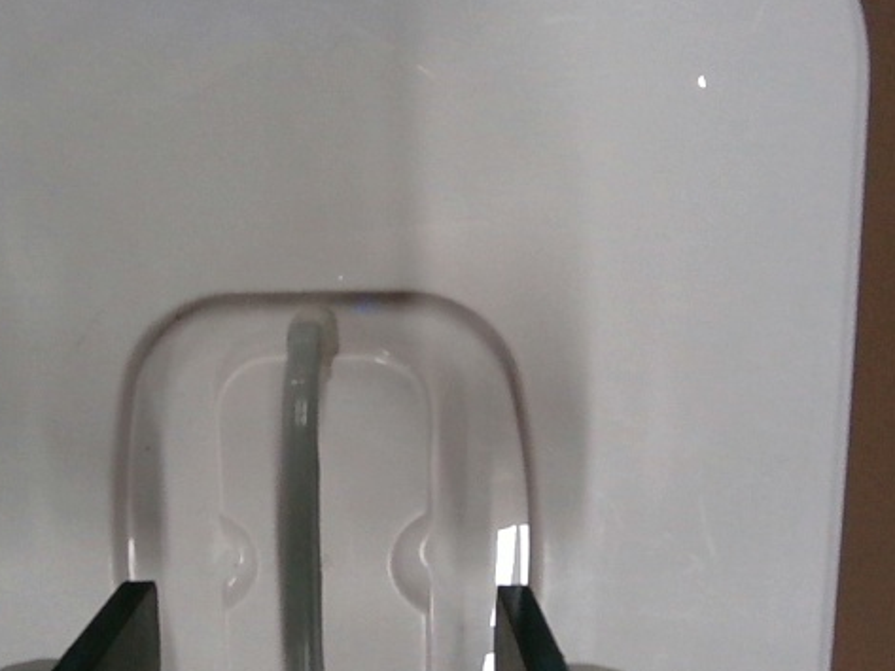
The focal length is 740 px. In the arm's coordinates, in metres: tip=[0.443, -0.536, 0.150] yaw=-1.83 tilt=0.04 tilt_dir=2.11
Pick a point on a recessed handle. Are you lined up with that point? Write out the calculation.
Recessed handle: pixel (307, 541)
Going straight down, the gripper lands at: (327, 624)
Error right in the picture ≈ -0.003 m
Error up in the picture ≈ 0.021 m
Picture right, in the arm's axes = (cos(yaw), sin(yaw)) = (cos(-1.83), sin(-1.83)) = (-0.256, -0.967)
Picture up, in the arm's axes = (-sin(yaw), cos(yaw)) = (0.967, -0.256)
Move = error right * picture right + error up * picture up = -0.003 * (-0.256, -0.967) + 0.021 * (0.967, -0.256) = (0.021, -0.002) m
Goal = tip + move = (0.443, -0.536) + (0.021, -0.002) = (0.464, -0.538) m
Length of the move = sqrt(0.021^2 + (-0.002)^2) = 0.021 m
Lined up (within 0.02 m)? 0.021 >= 0.02, so no
